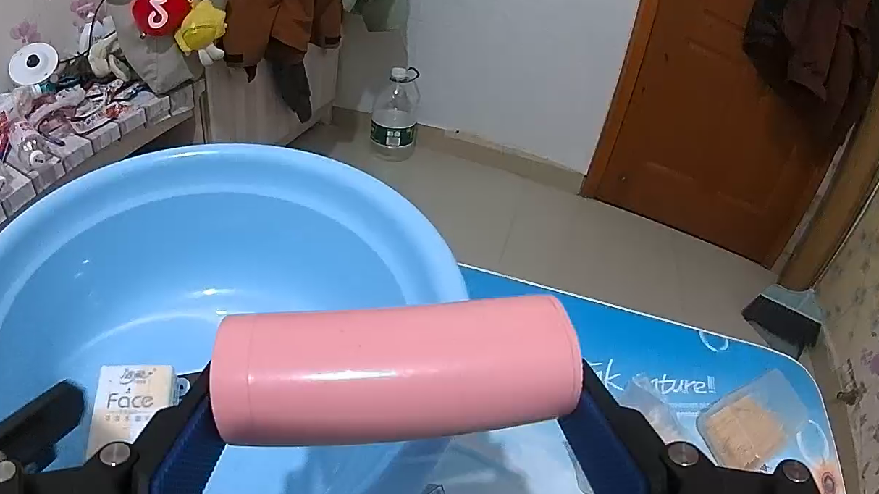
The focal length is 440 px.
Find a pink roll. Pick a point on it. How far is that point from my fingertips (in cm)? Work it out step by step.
Where the fingertips would meet: at (401, 361), depth: about 12.9 cm
Pink roll: at (426, 371), depth: about 9.4 cm
Ahead = object depth - fingertip depth = 9.4 - 12.9 = -3.5 cm
Right of the fingertips: about 0.5 cm
Down from the fingertips: about -0.8 cm
Total distance = sqrt(ahead^2 + right^2 + down^2) = sqrt((-3.5)^2 + 0.5^2 + (-0.8)^2) = 3.6 cm
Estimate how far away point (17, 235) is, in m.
0.182
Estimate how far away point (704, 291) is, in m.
1.200
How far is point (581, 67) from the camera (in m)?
1.290
